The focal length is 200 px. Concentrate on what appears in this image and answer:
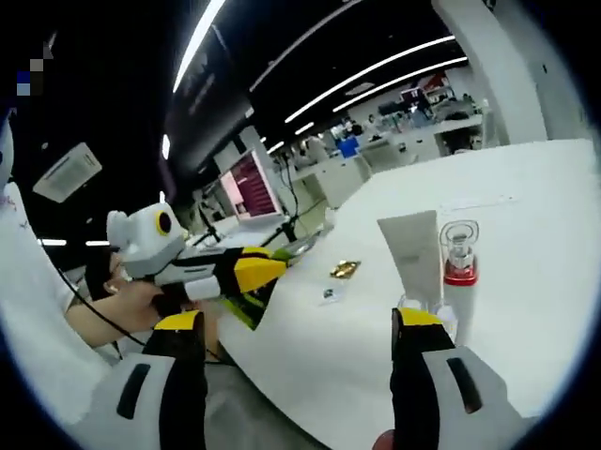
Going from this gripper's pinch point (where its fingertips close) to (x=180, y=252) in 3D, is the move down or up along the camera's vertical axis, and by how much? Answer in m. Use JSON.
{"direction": "up", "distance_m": 0.023}

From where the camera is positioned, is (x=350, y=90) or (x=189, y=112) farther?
(x=350, y=90)

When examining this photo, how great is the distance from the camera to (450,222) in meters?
0.386

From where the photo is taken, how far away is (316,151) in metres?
4.335

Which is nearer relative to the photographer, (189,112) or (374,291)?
(374,291)

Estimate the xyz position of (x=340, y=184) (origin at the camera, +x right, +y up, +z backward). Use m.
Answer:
(0.642, 0.625, -2.859)

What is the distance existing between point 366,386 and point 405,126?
18.257 ft

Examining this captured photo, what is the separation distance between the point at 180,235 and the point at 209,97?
489 millimetres

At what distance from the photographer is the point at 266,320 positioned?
43.4 cm

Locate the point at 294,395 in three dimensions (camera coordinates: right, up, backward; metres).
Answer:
(-0.004, -0.257, -0.221)

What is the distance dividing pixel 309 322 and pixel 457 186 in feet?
2.060

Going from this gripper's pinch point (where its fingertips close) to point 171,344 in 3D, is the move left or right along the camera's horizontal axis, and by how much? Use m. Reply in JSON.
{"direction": "left", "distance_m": 0.068}

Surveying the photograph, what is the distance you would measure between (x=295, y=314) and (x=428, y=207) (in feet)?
1.582

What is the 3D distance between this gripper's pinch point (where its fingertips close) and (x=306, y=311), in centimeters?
30.2

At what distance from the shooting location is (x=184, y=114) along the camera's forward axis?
0.592 metres

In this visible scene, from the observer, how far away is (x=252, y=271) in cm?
17.9

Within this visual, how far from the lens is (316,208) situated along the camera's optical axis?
3.825 meters

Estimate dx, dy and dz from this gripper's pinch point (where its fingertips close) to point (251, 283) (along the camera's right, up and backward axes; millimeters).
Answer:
(-55, 1, -52)

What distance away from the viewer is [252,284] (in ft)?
0.590

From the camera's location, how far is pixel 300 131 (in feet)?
17.047

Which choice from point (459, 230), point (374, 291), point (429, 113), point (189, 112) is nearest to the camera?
point (459, 230)

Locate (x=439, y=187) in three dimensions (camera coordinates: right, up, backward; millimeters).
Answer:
(505, 136, -564)

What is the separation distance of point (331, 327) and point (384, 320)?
0.098 m

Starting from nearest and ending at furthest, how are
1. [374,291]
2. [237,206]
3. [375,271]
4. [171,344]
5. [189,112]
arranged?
[171,344]
[374,291]
[375,271]
[189,112]
[237,206]

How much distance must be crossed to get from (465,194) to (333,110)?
557.4cm

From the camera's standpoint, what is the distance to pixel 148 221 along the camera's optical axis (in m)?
0.160

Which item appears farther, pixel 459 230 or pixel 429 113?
pixel 429 113
